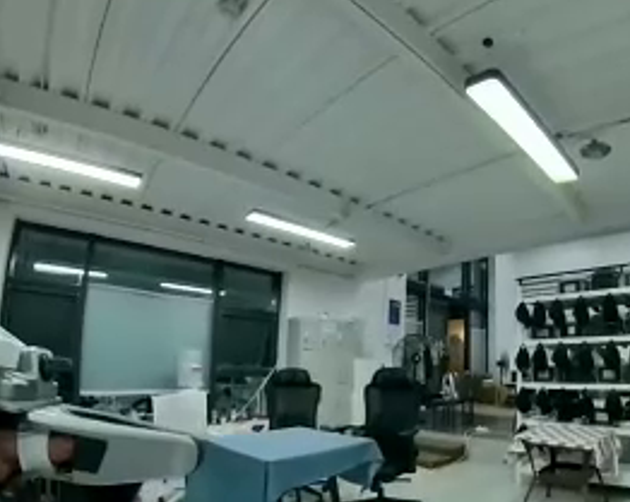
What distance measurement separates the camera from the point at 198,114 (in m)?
2.901

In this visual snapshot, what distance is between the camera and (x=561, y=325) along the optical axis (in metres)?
2.705

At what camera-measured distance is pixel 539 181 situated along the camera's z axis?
2634 mm

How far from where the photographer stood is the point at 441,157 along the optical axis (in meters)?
2.942

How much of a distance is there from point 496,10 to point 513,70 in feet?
1.480

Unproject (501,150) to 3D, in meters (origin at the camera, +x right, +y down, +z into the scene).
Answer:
(1.397, -0.868, 2.639)

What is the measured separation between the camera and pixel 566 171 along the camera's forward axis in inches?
82.19

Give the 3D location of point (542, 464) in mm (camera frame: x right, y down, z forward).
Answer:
(1779, 1781, 2234)

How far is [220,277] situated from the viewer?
542.1 centimetres

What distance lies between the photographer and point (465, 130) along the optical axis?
8.348 ft

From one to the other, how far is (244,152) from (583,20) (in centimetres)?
269.9

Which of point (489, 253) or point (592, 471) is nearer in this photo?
point (592, 471)

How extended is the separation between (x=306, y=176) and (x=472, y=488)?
336.0 centimetres

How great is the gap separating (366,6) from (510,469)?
4.156m

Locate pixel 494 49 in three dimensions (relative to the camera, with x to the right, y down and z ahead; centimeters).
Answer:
(89.4, -119.6, 182.5)

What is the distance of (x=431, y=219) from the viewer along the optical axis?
417.0cm

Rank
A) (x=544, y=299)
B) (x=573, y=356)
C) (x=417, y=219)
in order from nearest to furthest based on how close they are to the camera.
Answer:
(x=573, y=356), (x=544, y=299), (x=417, y=219)

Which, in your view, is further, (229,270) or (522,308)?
(229,270)

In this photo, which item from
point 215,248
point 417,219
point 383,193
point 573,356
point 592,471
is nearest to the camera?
point 592,471

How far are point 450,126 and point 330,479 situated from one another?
2.483 metres

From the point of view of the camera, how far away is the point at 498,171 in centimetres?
293.1

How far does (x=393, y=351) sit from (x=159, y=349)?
10.800ft

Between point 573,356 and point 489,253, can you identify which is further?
point 489,253
